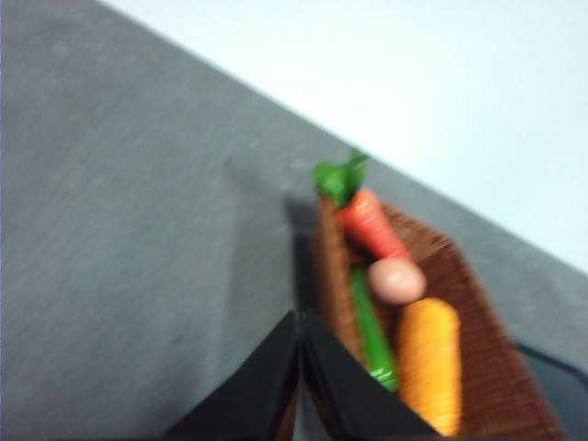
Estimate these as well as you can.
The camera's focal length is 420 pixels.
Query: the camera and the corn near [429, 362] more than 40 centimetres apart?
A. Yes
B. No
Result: B
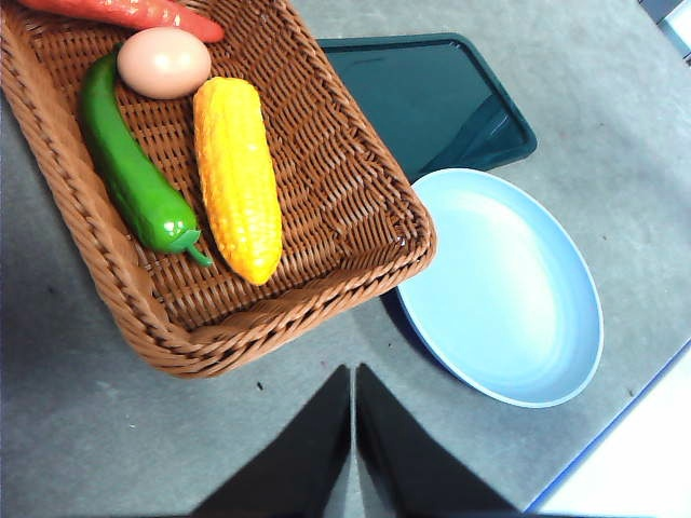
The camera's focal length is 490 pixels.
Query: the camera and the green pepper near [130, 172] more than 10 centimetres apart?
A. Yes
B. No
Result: A
